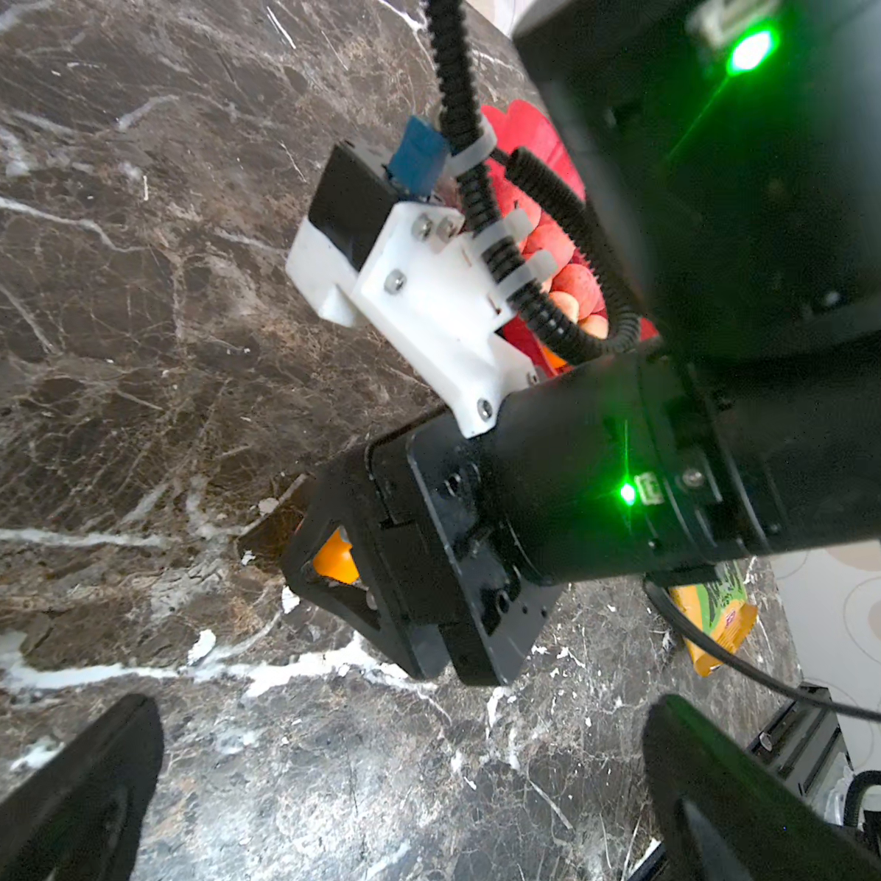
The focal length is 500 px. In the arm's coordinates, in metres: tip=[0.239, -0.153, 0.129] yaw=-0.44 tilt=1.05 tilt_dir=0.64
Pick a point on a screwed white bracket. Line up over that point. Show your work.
Screwed white bracket: pixel (424, 289)
Going straight down, the gripper lands at: (192, 695)
Gap right in the image ≈ 0.018 m
Gap up in the image ≈ 0.111 m
Image right, in the arm's axes = (cos(yaw), sin(yaw)) = (cos(-0.44), sin(-0.44)) = (0.905, -0.426)
Image up, in the arm's axes = (-sin(yaw), cos(yaw)) = (0.426, 0.905)
Move = gap right * image right + gap up * image up = 0.018 * (0.905, -0.426) + 0.111 * (0.426, 0.905) = (0.064, 0.093) m
New position = tip + move = (0.239, -0.153) + (0.064, 0.093) = (0.303, -0.060) m
Length of the move = sqrt(0.064^2 + 0.093^2) = 0.113 m
Lined up to begin with (within 0.02 m)? 0.113 >= 0.02, so no
